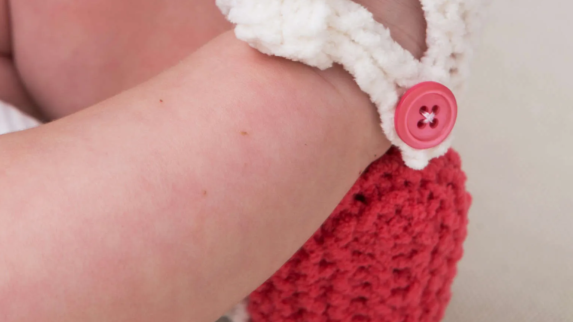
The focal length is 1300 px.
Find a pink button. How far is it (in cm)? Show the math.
Position in the image: (425, 115)
Edges: (408, 144), (442, 84)
Size in pixels = √((442 - 408)² + (144 - 84)²) = 69 px
True size ≈ 1.2 cm
Depth = focal length × true size / size in pixels = 1300 × 1.2 / 69 = 22.6 cm
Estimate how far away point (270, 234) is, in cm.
22.0
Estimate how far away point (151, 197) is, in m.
0.21
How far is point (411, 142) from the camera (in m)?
0.24
